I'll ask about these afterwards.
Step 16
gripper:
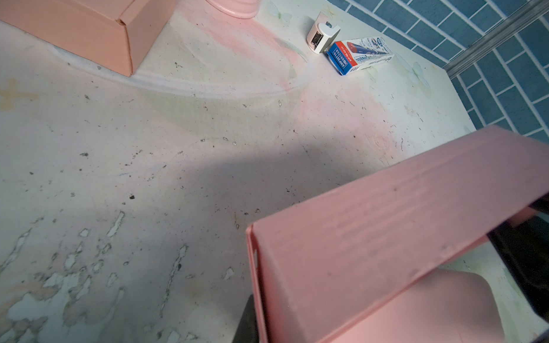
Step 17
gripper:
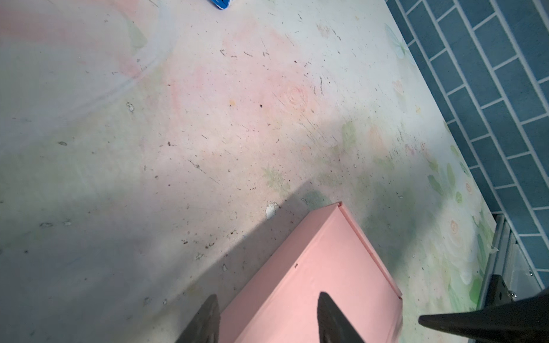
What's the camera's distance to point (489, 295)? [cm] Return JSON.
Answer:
{"value_cm": 35.6}
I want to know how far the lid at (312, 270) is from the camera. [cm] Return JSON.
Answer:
{"value_cm": 14.0}
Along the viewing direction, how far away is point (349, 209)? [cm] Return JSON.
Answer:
{"value_cm": 24.3}
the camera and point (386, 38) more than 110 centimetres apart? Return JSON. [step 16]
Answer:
{"value": false}
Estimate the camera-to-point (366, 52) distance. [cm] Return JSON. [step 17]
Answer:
{"value_cm": 39.2}
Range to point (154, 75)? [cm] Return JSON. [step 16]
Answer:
{"value_cm": 18.4}
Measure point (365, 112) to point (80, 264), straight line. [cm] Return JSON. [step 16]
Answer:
{"value_cm": 36.6}
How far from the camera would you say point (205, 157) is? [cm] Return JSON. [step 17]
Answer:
{"value_cm": 17.0}
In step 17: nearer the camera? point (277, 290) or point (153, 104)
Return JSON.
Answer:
{"value": "point (277, 290)"}
